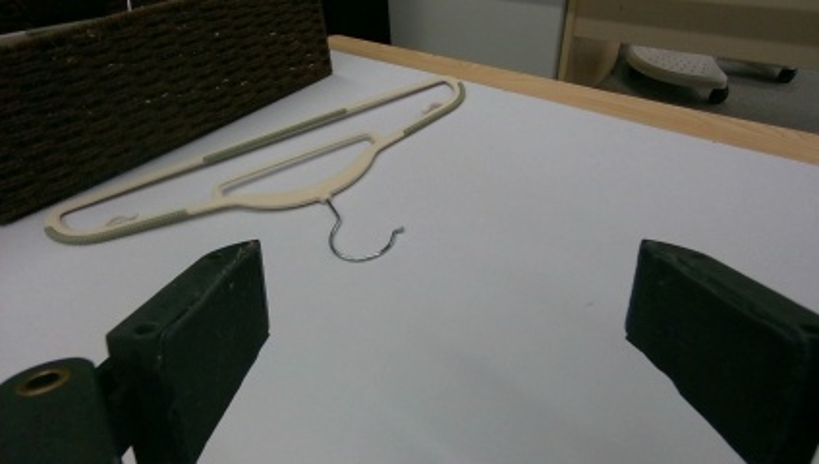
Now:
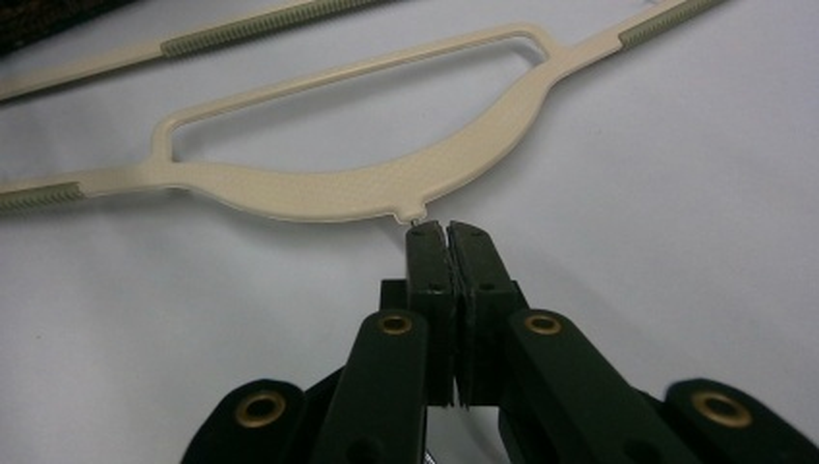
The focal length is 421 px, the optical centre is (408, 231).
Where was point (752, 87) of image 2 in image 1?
[454, 139]
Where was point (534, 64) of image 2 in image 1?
[371, 144]
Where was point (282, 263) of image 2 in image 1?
[276, 218]
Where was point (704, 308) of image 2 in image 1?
[429, 201]
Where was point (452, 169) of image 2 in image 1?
[338, 177]
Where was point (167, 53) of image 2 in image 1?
[206, 161]
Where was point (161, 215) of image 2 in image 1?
[221, 214]
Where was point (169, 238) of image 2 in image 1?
[226, 220]
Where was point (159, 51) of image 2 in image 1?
[207, 162]
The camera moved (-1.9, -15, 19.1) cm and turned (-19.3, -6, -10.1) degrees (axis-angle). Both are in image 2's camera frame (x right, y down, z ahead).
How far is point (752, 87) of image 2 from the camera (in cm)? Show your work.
Same point in image 1: (454, 139)
Lens distortion: small
Corrected for the turn = (454, 139) rotated by (19.3, 6, 10.1) degrees = (542, -15)
Parallax in x = 542 - 752 = -210 px
Pixels from centre = 542 - 408 = 134 px
Depth = (focal length * move right - pixels from centre * move ahead) / parallax = (421 * (-1.9) - 134 * 19.1) / (-210) = (-799.9 - 2559.4) / (-210) = -3359.3 / (-210) = 16.0 cm
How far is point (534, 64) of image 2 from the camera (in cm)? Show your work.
Same point in image 1: (371, 144)
Lens distortion: small
Corrected for the turn = (371, 144) rotated by (19.3, 6, 10.1) degrees = (445, -23)
Parallax in x = 445 - 534 = -89 px
Pixels from centre = 445 - 408 = 37 px
Depth = (focal length * move right - pixels from centre * move ahead) / parallax = (421 * (-1.9) - 37 * 19.1) / (-89) = (-799.9 - 706.7) / (-89) = -1506.6 / (-89) = 16.9 cm
